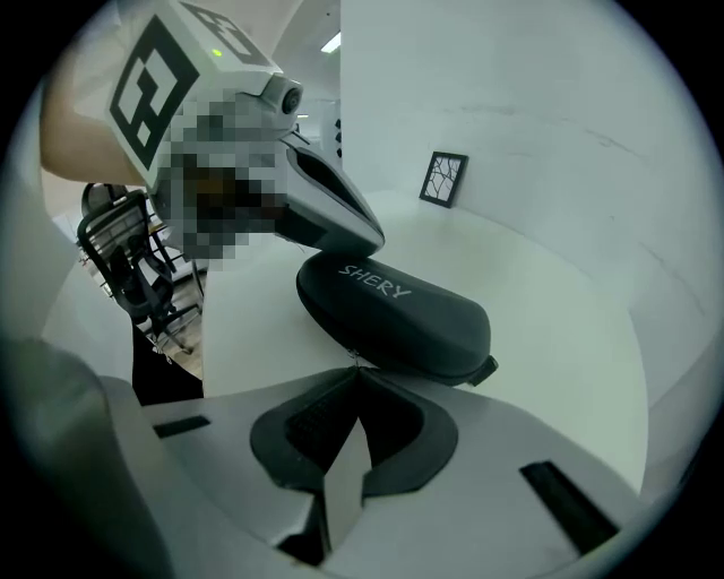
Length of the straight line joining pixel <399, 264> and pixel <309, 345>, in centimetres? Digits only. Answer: 15.9
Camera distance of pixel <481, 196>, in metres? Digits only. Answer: 0.367
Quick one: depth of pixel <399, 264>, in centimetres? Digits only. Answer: 23.3
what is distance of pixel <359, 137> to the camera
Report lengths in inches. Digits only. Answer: 25.3
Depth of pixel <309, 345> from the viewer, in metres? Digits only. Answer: 0.136
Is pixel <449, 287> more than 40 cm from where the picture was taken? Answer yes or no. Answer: no
